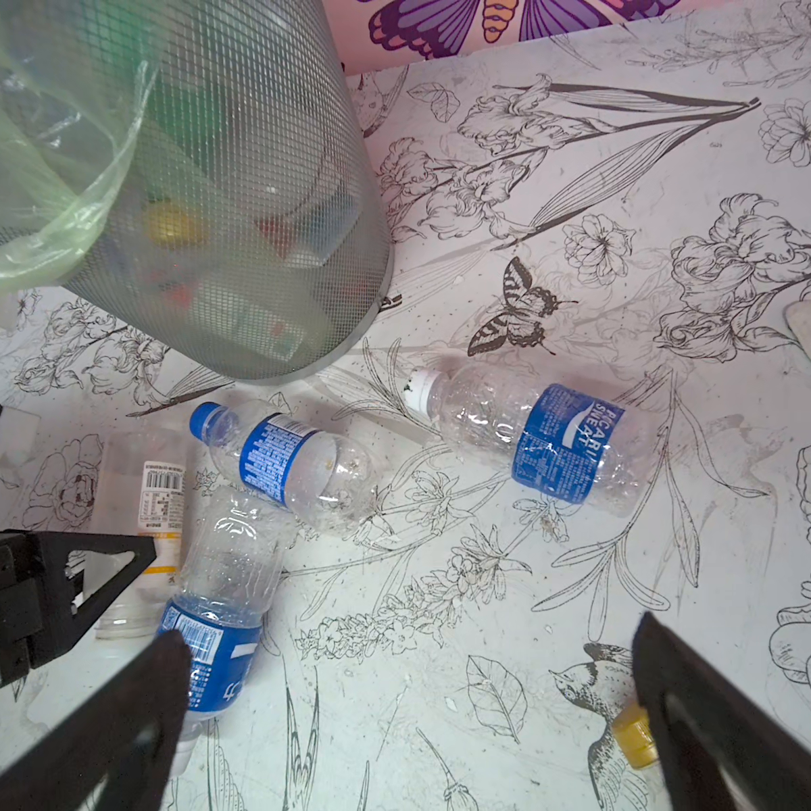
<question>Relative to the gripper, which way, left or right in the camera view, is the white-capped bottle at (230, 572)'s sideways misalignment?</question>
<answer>left</answer>
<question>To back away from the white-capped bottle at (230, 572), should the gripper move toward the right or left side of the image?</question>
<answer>right</answer>
